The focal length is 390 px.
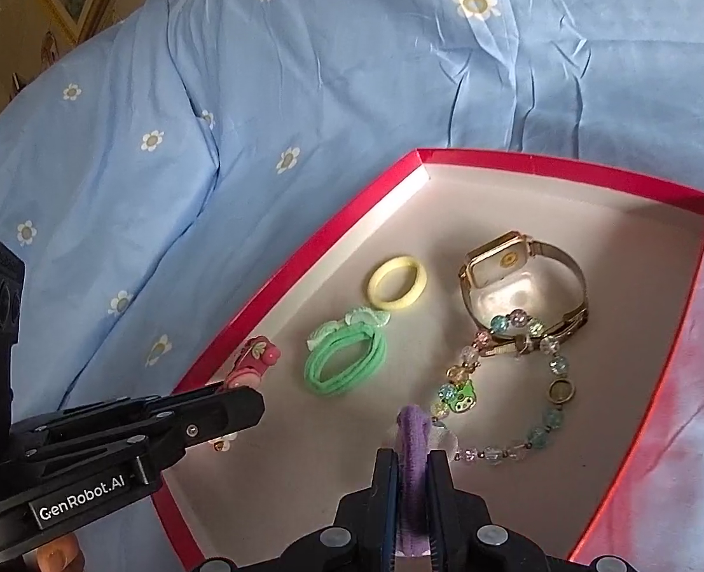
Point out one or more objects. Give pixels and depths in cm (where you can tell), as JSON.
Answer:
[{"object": "beaded bracelet", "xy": [502, 400]}, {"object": "gold watch", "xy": [515, 286], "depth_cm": 18.3}]

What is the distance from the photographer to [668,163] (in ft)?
0.579

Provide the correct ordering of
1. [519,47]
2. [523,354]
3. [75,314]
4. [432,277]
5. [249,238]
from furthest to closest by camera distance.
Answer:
[75,314], [249,238], [519,47], [432,277], [523,354]

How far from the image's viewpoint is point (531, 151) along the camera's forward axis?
0.926 ft

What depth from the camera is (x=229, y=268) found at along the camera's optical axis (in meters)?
0.414

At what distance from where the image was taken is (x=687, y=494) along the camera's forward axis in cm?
7.9

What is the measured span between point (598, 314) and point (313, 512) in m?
0.154

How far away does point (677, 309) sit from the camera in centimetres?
12.5

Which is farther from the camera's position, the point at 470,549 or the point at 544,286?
the point at 544,286

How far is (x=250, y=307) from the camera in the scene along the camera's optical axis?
23.6 centimetres

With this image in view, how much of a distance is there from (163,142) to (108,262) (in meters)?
0.260

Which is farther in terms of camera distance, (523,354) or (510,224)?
(510,224)

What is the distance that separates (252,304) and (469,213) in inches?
5.78

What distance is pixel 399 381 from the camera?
17.7 centimetres

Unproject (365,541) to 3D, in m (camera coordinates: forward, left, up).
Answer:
(0.069, -0.001, -0.053)

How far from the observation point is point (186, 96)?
2.222ft

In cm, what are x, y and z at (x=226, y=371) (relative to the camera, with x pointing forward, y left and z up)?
(22.9, 7.8, -5.0)

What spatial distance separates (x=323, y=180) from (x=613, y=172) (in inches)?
12.62
